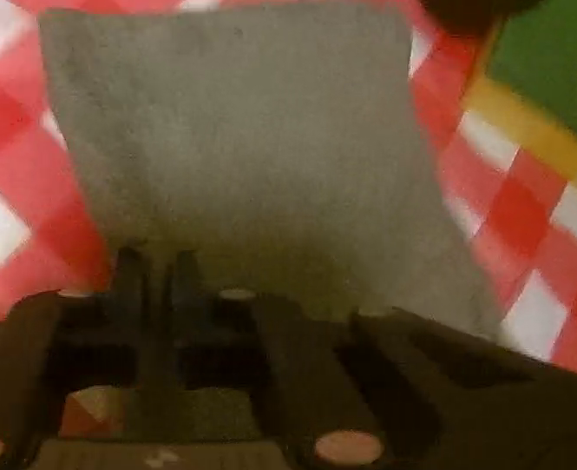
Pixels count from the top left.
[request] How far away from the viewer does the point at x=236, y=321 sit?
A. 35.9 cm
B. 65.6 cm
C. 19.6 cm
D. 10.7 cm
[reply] D
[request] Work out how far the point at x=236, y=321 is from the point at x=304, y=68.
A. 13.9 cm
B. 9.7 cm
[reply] A
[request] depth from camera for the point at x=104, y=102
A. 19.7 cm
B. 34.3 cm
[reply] A
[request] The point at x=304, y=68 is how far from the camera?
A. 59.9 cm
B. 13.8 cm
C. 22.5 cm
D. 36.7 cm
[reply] C
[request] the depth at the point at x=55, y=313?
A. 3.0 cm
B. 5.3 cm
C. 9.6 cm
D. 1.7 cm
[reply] C
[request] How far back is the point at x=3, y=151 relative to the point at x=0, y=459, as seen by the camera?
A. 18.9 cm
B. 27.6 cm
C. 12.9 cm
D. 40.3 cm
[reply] C
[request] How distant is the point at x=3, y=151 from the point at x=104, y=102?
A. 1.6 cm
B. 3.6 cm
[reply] B
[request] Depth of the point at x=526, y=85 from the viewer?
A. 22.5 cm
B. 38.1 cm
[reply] A
